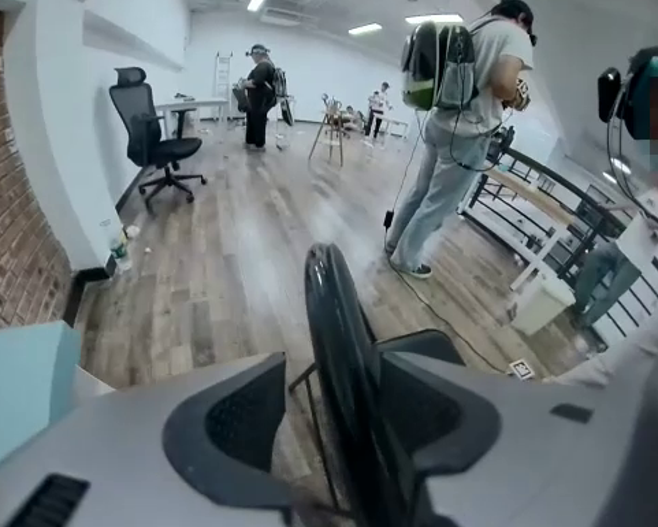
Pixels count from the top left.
What depth would a depth sensor at the camera report for pixel (281, 170), in mm?
2433 mm
What depth would a depth sensor at the camera report for pixel (183, 251), in mm?
1181 mm
What depth would a depth sensor at the camera report for pixel (151, 149), in mm?
1241 mm
What depth would a depth sensor at the camera report for pixel (506, 252), in mm?
1999 mm
What depth would a depth sensor at the camera report for pixel (315, 404), in mm?
728 mm
What depth would a depth sensor at the camera report for pixel (162, 327), in mm?
813 mm
Estimate the real-world distance between pixel (281, 170) and pixel (486, 326). In mm, please.
2637 mm
what is distance of pixel (486, 326) to the camera
In mm, please.
1173 mm
